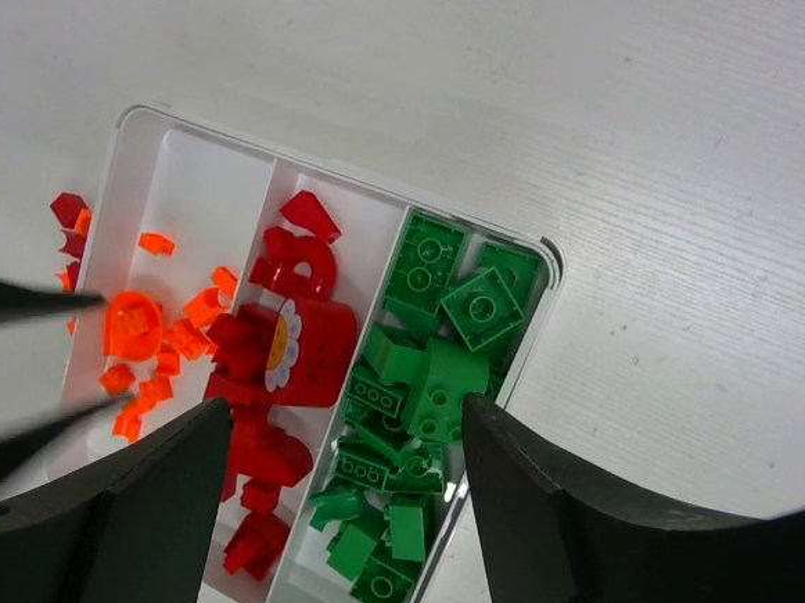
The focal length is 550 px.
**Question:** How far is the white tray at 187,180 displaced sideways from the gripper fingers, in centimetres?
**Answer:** left by 10.8 centimetres

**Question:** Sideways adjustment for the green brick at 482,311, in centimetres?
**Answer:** right by 6.6 centimetres

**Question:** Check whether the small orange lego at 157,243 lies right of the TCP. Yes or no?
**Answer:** no

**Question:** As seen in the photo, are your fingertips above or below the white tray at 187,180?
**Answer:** below

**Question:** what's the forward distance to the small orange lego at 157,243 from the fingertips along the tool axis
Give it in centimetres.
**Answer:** 19.1 centimetres

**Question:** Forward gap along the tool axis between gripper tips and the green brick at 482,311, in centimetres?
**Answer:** 10.6 centimetres

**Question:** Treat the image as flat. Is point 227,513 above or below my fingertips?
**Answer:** below

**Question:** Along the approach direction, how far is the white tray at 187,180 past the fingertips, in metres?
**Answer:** 0.224 metres

